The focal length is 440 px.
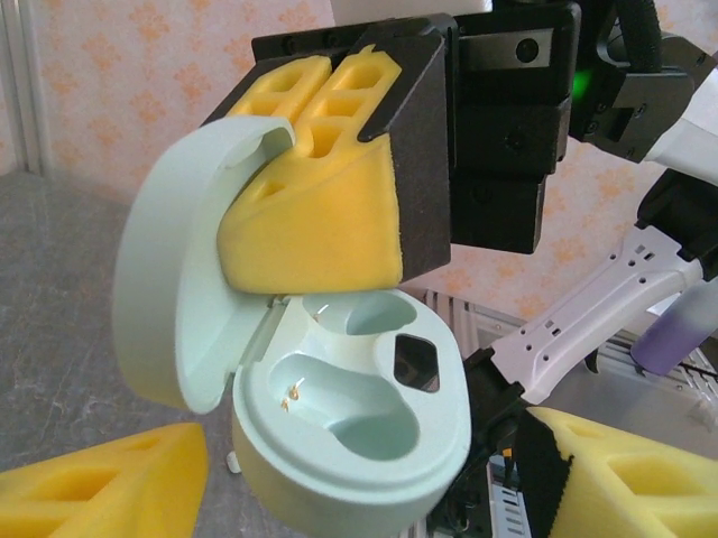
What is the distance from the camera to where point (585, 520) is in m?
0.07

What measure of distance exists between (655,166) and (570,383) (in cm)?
34.7

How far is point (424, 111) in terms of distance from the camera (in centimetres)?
9.4

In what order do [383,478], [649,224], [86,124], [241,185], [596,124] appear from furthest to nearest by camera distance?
1. [86,124]
2. [649,224]
3. [596,124]
4. [241,185]
5. [383,478]

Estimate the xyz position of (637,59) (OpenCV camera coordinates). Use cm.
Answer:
(12.4, -9.2, 19.1)

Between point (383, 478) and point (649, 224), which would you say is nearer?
point (383, 478)

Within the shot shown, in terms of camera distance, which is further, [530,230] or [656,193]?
[656,193]

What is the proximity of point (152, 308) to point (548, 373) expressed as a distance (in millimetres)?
422

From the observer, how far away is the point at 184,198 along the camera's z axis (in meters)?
0.06

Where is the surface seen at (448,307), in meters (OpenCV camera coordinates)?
(0.163, 0.065, 0.763)

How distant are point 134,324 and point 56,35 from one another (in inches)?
31.81

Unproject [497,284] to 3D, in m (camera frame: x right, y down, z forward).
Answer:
(0.249, 0.024, 0.763)

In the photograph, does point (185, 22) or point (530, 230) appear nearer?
point (530, 230)

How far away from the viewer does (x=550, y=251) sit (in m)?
0.71

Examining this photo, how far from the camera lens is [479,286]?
772mm

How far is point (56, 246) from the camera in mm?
618

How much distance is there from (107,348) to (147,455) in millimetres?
509

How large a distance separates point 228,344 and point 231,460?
0.41m

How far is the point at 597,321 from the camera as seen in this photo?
1.312 feet

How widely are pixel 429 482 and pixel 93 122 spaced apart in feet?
2.76

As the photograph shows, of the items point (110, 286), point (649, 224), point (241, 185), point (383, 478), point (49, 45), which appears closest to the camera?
point (383, 478)

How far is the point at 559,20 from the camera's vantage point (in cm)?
11.3

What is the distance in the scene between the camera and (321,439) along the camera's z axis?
0.06m
